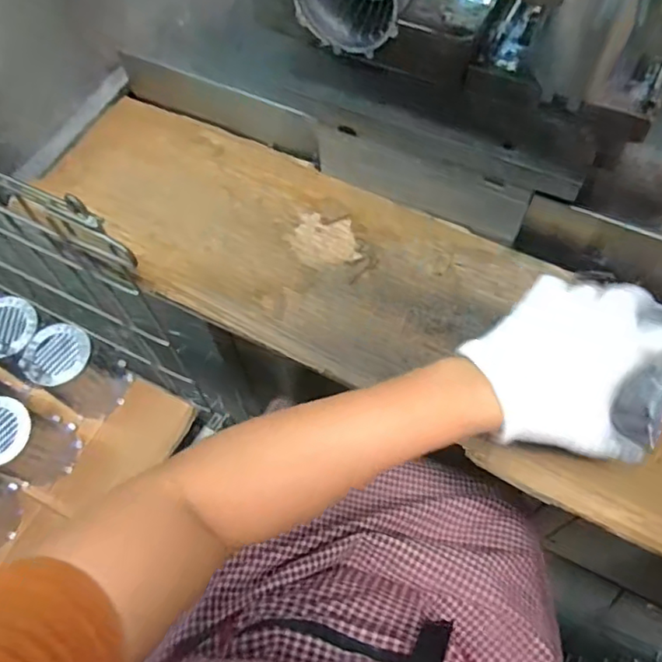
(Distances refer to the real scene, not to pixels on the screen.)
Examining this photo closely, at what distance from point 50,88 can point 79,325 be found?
0.908 ft

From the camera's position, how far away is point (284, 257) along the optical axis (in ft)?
1.888

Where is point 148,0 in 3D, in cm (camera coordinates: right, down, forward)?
(-21.9, -38.9, 75.3)

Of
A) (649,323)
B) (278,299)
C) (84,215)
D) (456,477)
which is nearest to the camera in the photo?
(649,323)

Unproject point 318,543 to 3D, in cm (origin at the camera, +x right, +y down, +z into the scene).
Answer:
(-1.2, 21.0, 54.2)

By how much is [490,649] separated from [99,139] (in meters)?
0.674

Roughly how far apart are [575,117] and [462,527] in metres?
0.404

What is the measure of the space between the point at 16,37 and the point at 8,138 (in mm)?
100

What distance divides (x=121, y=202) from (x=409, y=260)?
303 mm

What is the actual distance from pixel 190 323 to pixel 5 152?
2.424 feet

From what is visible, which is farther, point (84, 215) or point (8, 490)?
point (8, 490)

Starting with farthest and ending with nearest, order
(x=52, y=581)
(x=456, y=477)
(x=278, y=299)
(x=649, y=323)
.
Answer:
(x=456, y=477), (x=278, y=299), (x=649, y=323), (x=52, y=581)

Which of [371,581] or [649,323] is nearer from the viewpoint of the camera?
[649,323]

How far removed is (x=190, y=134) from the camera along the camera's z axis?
66.6 cm

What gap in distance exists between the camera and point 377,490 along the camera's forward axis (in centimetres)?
61.7

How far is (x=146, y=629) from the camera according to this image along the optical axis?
0.286 meters

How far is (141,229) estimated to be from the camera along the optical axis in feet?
1.957

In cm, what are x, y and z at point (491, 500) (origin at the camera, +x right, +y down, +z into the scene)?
(18.6, 19.9, 64.7)

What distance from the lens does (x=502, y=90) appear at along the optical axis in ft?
1.718

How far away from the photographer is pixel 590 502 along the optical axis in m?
0.436

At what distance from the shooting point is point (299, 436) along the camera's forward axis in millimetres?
360

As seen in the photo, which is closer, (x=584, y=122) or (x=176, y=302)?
(x=584, y=122)

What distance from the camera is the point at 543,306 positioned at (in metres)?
0.396
